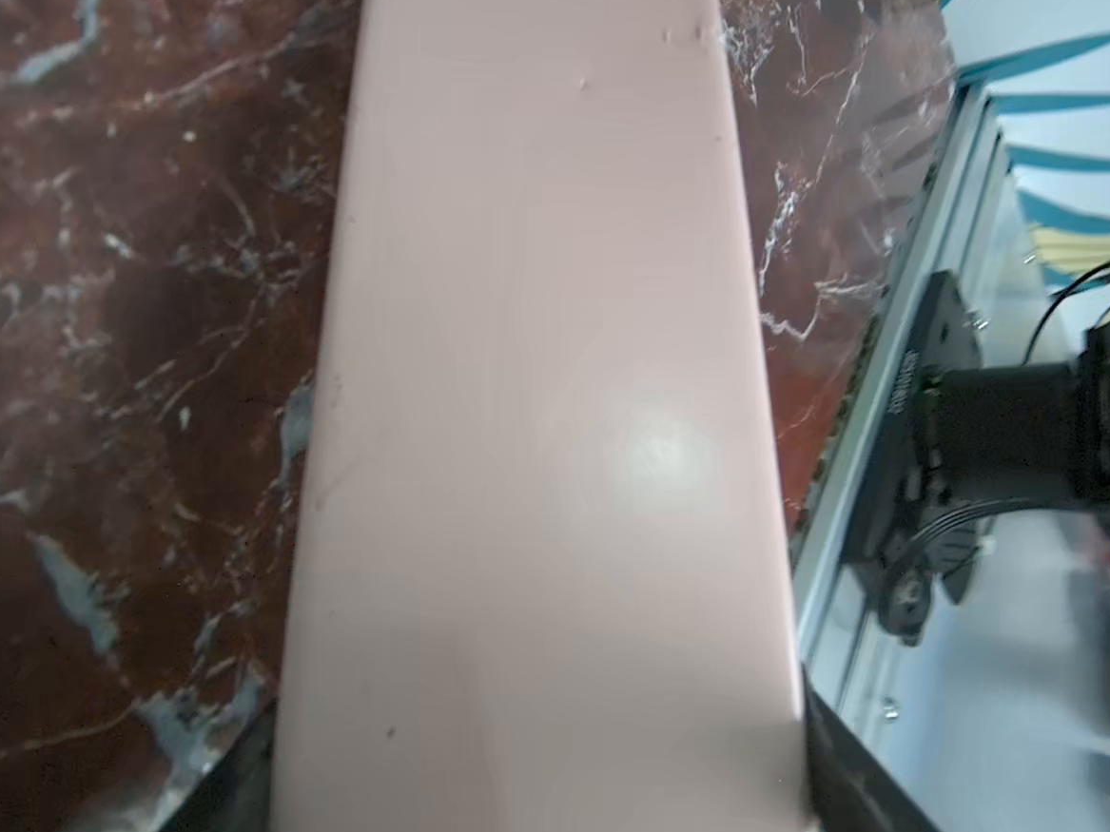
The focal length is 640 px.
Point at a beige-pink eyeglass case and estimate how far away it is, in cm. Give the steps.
Pixel: (564, 206)
Edges: (312, 427), (771, 427)
Apparent size = 771 - 312 = 459 px
Physical size: about 6.3 cm
Distance from the camera = focal length * physical size / apparent size = 640 * 6.3 / 459 = 8.8 cm
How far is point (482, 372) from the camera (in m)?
0.089
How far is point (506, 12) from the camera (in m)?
0.107
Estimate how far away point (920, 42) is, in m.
0.418
